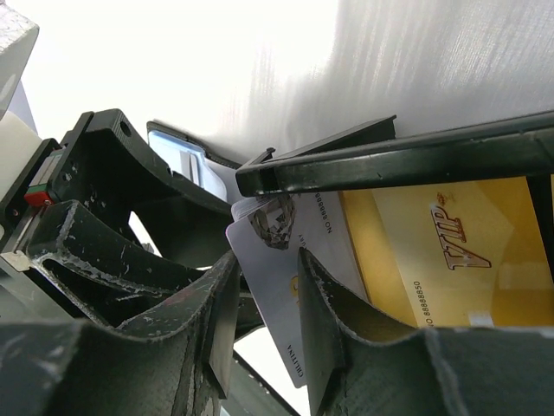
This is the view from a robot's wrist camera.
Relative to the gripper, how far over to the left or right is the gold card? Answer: right by 2.8 inches
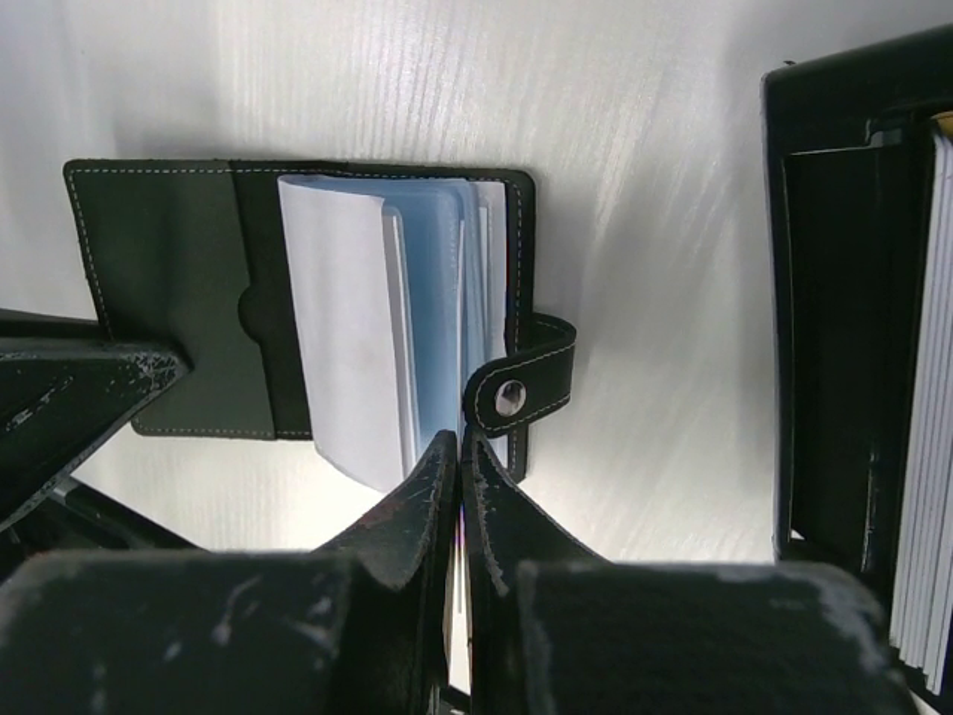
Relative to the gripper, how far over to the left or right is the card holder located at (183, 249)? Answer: left by 3.7 inches
